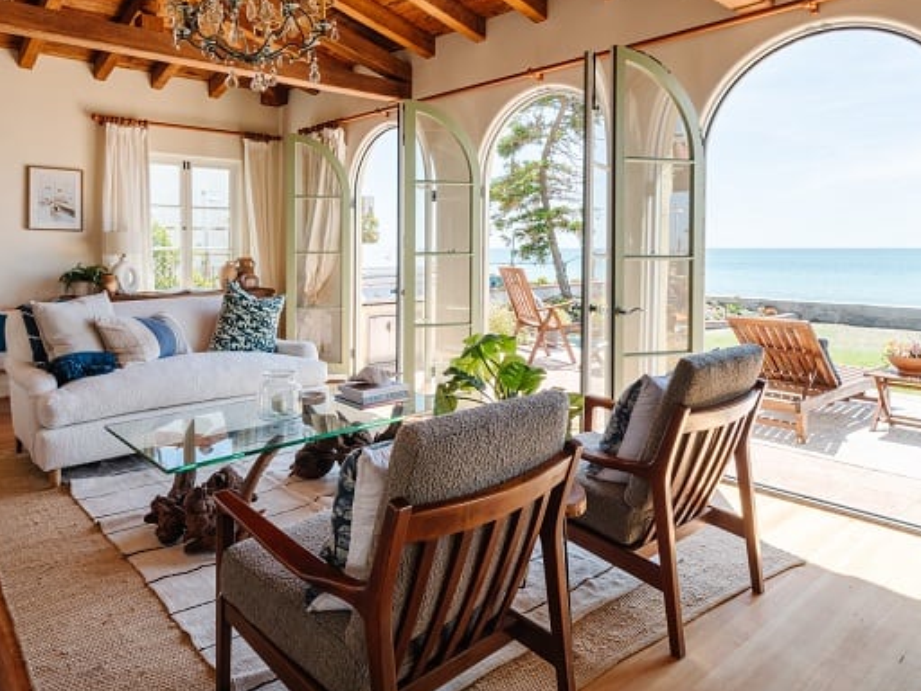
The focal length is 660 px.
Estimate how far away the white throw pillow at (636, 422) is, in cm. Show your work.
Endpoints: (650, 375), (612, 482)
Actual size ≈ 35.6 cm
Apparent size = √((650 − 612)² + (482 − 375)²) = 114 px
Depth = focal length × actual size / apparent size = 660 × 35.6 / 114 = 206.1 cm
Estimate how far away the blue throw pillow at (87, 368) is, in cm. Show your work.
Endpoints: (48, 372), (115, 355)
Actual size ≈ 37.5 cm
Apparent size = √((115 − 48)² + (372 − 355)²) = 69 px
Depth = focal length × actual size / apparent size = 660 × 37.5 / 69 = 358.7 cm
